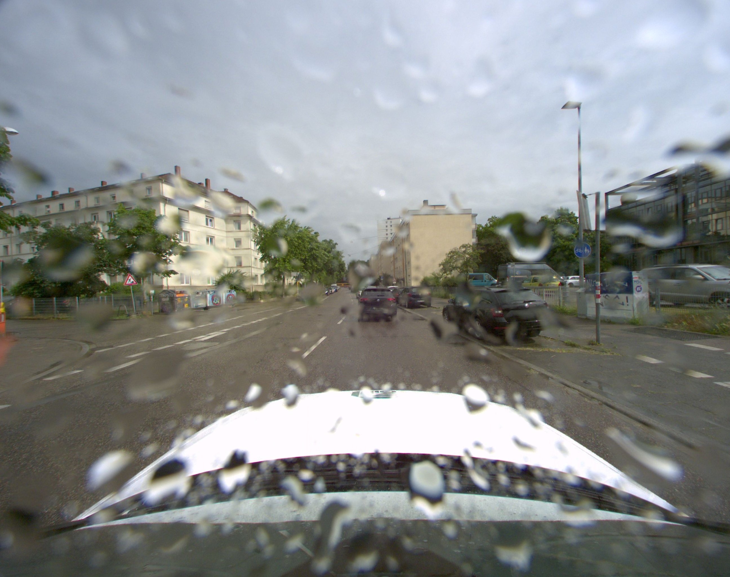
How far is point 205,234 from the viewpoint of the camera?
4206cm

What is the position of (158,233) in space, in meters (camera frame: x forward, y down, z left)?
(19.41, -3.75, 15.06)

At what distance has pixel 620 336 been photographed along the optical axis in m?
6.83

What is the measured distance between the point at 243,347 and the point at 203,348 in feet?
3.56

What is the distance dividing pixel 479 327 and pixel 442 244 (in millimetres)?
48407

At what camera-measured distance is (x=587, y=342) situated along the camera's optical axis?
635 cm

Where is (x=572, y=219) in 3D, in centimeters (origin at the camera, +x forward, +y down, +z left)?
(5326, -1299, -3948)

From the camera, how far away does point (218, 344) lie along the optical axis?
7.64 m

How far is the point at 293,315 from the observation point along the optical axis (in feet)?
48.3

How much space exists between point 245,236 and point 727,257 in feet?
162

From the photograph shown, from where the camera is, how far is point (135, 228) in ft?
60.9

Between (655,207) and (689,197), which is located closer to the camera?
(689,197)

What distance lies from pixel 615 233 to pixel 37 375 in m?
68.4

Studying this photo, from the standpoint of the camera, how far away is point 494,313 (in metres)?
7.06

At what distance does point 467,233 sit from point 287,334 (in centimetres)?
5150

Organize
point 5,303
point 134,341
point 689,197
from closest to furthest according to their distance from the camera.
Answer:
point 134,341
point 5,303
point 689,197

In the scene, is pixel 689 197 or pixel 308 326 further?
pixel 689 197

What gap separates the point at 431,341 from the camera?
7473mm

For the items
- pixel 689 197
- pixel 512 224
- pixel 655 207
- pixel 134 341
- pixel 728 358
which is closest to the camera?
pixel 728 358

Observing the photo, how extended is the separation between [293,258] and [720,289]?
32707 millimetres

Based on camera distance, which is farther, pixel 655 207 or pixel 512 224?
pixel 512 224

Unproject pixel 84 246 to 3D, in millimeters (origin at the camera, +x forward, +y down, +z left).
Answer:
(21225, -3091, 22198)

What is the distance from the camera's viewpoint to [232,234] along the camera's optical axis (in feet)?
150
